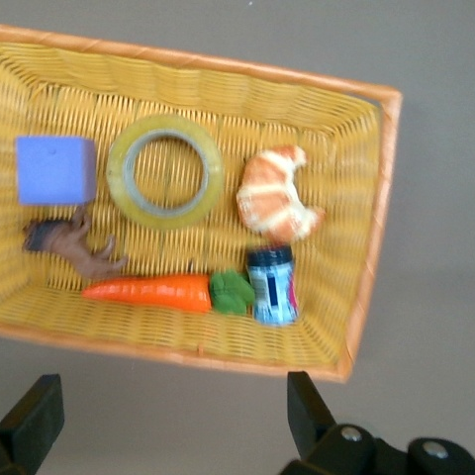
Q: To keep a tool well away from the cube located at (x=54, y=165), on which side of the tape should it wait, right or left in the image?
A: Right
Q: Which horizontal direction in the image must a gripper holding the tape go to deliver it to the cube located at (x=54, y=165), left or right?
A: Left
